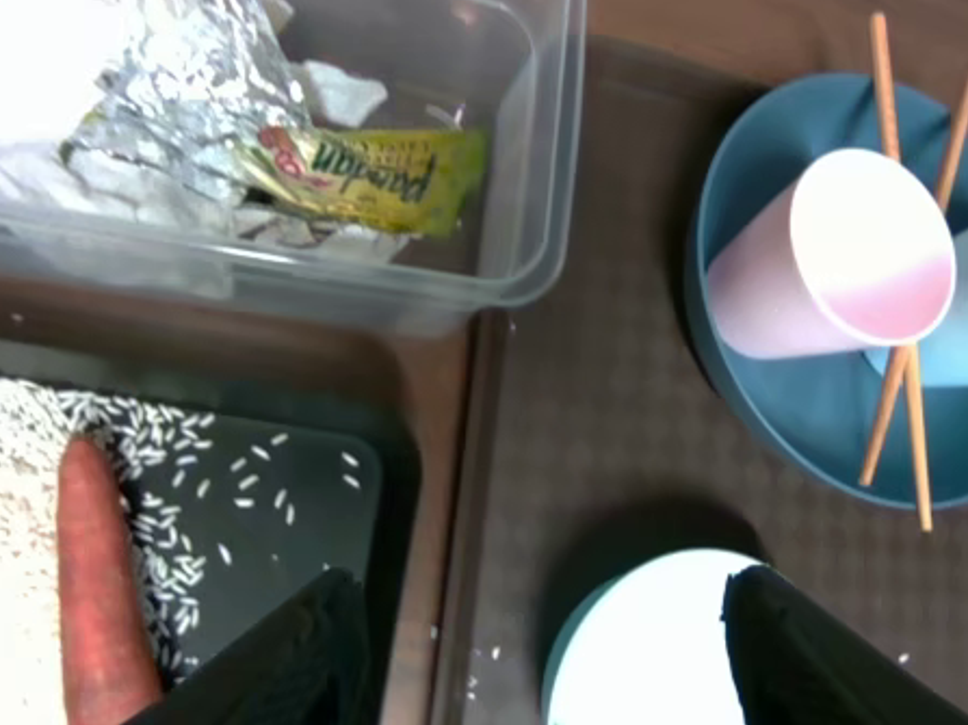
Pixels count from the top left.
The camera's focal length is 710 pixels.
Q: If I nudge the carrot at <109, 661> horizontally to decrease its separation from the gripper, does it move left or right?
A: right
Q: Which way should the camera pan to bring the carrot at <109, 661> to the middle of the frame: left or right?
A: left
